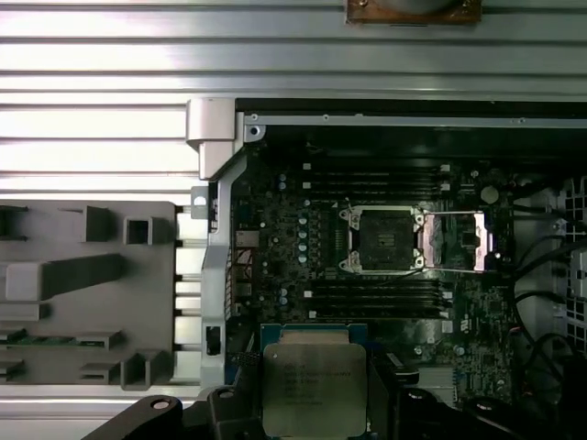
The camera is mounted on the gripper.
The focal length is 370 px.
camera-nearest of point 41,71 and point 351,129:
Point 351,129
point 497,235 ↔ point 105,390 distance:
47.7cm
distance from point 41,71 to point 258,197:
30.2cm
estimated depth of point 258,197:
40.0cm
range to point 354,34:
42.8cm
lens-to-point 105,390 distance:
41.5cm
